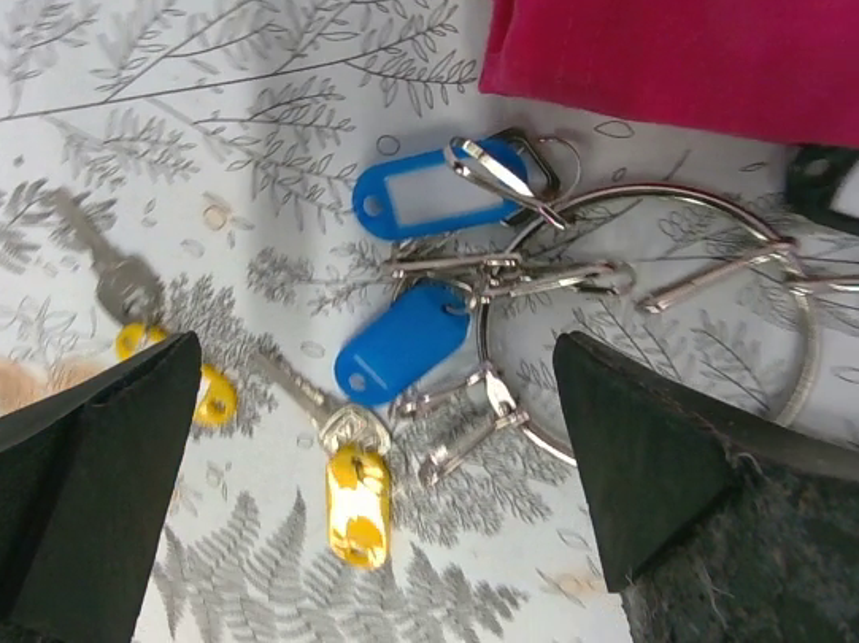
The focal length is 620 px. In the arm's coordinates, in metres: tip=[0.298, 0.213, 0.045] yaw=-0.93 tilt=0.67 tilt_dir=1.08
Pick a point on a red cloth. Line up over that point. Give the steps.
Red cloth: at (691, 3)
Where the gripper would land: (415, 305)
Gap right in the image ≈ 0.060 m
Gap up in the image ≈ 0.076 m
Image right, in the arm's axes = (cos(yaw), sin(yaw)) = (cos(-0.93), sin(-0.93)) = (0.598, -0.802)
Image up, in the arm's axes = (-sin(yaw), cos(yaw)) = (0.802, 0.598)
Move = gap right · image right + gap up · image up = 0.060 · (0.598, -0.802) + 0.076 · (0.802, 0.598) = (0.097, -0.003) m
Goal = tip + move = (0.298, 0.213) + (0.097, -0.003) = (0.395, 0.210) m
Distance to move = √(0.097² + (-0.003)²) = 0.097 m
Already lined up (within 0.02 m)? 0.097 ≥ 0.02, so no
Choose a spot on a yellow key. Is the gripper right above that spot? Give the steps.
Yellow key: at (356, 472)
Where the gripper would land: (415, 305)
Gap right in the image ≈ -0.020 m
Gap up in the image ≈ -0.061 m
Image right, in the arm's axes = (cos(yaw), sin(yaw)) = (cos(-0.93), sin(-0.93)) = (0.598, -0.802)
Image up, in the arm's axes = (-sin(yaw), cos(yaw)) = (0.802, 0.598)
Move = gap right · image right + gap up · image up = -0.020 · (0.598, -0.802) + (-0.061) · (0.802, 0.598) = (-0.061, -0.020) m
Goal = tip + move = (0.298, 0.213) + (-0.061, -0.020) = (0.237, 0.193) m
Distance to move = √((-0.061)² + (-0.020)²) = 0.064 m
Lined up (within 0.02 m)? 0.064 ≥ 0.02, so no
